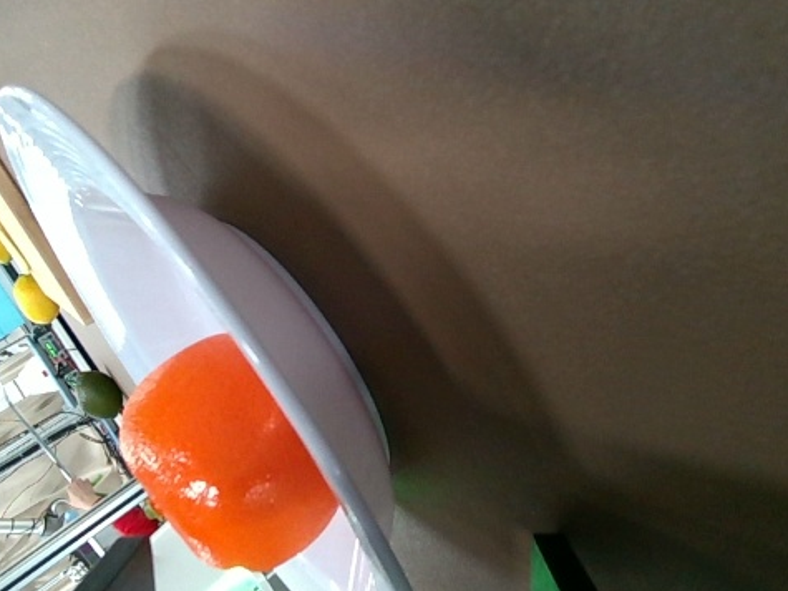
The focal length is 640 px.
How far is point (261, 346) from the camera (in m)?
0.111
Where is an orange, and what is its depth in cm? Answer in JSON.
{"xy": [224, 452], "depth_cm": 17.6}
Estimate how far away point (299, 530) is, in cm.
19.0
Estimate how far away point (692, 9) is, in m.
0.063
